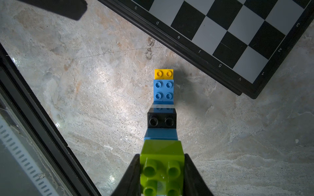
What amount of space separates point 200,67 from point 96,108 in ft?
0.765

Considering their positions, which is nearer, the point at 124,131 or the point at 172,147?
the point at 172,147

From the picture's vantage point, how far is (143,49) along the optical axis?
0.215 metres

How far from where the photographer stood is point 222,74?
0.207m

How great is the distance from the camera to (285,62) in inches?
8.09

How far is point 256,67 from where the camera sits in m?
0.194

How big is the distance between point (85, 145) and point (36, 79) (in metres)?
0.167

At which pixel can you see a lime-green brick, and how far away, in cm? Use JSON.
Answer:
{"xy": [162, 149], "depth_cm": 8.7}

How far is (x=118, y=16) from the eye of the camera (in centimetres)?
20.6

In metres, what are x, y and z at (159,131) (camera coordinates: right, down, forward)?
(0.000, 0.035, 0.118)

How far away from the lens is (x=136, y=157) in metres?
0.083

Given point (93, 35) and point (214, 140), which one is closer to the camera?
point (93, 35)

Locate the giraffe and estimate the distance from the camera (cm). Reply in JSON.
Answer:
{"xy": [163, 91], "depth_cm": 16.1}

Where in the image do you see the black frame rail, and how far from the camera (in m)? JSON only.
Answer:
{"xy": [34, 108], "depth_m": 0.249}

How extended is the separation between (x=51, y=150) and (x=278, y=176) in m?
0.543

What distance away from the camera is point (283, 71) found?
0.211 meters

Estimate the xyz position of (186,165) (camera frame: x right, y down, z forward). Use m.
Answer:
(0.018, 0.044, 0.076)

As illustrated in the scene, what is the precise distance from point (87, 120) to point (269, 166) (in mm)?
428

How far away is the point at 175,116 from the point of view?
0.126 m

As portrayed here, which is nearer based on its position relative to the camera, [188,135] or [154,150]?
[154,150]
